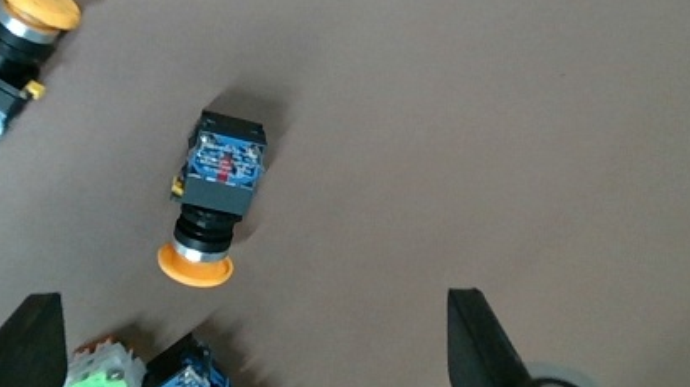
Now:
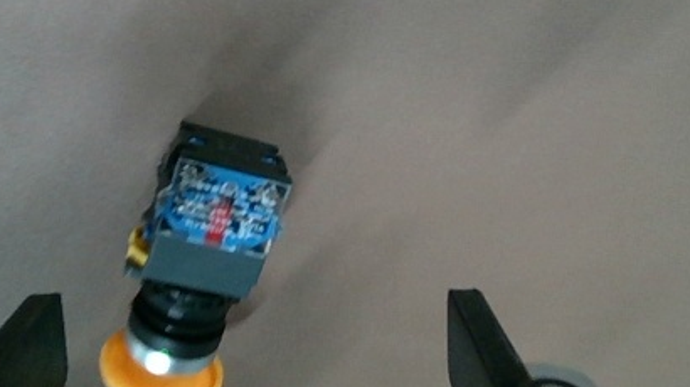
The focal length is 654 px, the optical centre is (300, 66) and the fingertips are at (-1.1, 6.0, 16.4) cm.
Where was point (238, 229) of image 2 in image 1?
[236, 172]
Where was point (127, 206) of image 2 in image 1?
[170, 163]
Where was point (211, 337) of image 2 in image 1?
[224, 239]
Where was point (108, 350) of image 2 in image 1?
[162, 251]
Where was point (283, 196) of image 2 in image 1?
[262, 152]
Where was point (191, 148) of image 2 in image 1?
[206, 125]
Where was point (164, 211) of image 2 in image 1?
[191, 162]
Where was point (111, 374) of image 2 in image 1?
[165, 264]
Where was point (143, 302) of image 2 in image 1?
[182, 218]
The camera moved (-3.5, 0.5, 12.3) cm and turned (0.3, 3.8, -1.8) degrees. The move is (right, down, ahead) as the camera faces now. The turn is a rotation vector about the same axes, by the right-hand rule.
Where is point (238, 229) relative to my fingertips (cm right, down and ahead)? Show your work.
In image 1: (236, 172)
Lens distortion: small
Without the rotation = (236, 172) rotated by (-0.3, -3.8, 1.8) degrees = (188, 174)
Parallax in y = 174 - 229 = -55 px
Pixels from centre = 174 - 66 = 108 px
Depth = (focal length * move down - pixels from centre * move ahead) / parallax = (654 * 0.5 - 108 * 12.3) / (-55) = (327 - 1328.4) / (-55) = -1001.4 / (-55) = 18.2 cm
Right of the camera = (x - centre x) * depth / focal length = (238 - 300) * 18.2 / 654 = -1.7 cm
Down from the camera = (y - centre y) * depth / focal length = (229 - 66) * 18.2 / 654 = 4.5 cm
From the fingertips = (right, down, depth) - fingertips = (-1.7, 4.5, 18.2) - (-1.1, 6.0, 16.4) = (-0.6, -1.5, 1.8) cm
Is that point where the fingertips would close? no
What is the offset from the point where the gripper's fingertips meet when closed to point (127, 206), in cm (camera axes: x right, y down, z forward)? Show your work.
In image 1: (170, 163)
Lens distortion: small
Without the rotation = (170, 163) rotated by (-0.3, -3.8, 1.8) degrees = (121, 163)
Parallax in y = 163 - 206 = -43 px
Pixels from centre = 163 - 66 = 97 px
Depth = (focal length * move down - pixels from centre * move ahead) / parallax = (654 * 0.5 - 97 * 12.3) / (-43) = (327 - 1193.1) / (-43) = -866.1 / (-43) = 20.1 cm
Right of the camera = (x - centre x) * depth / focal length = (127 - 300) * 20.1 / 654 = -5.3 cm
Down from the camera = (y - centre y) * depth / focal length = (206 - 66) * 20.1 / 654 = 4.3 cm
From the fingertips = (right, down, depth) - fingertips = (-5.3, 4.3, 20.1) - (-1.1, 6.0, 16.4) = (-4.2, -1.7, 3.7) cm
Is that point where the fingertips would close? no
